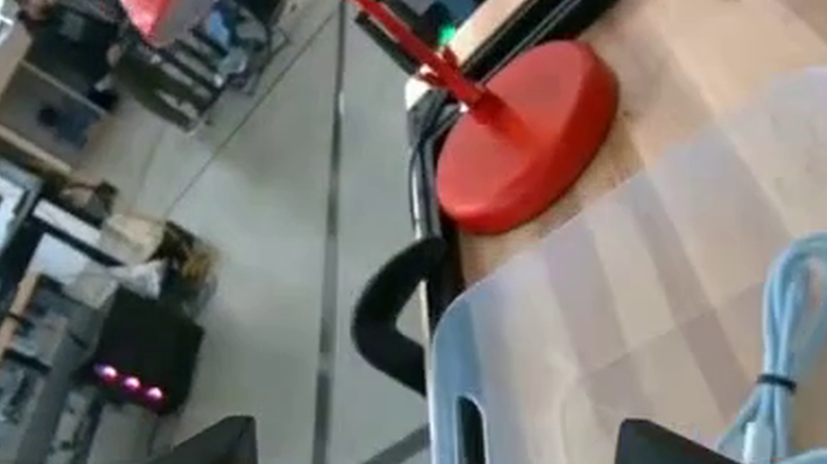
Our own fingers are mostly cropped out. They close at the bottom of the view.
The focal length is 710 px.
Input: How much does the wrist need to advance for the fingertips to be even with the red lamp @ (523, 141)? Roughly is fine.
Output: 396 mm
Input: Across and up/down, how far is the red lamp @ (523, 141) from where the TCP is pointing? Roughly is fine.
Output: right 78 mm, up 15 mm
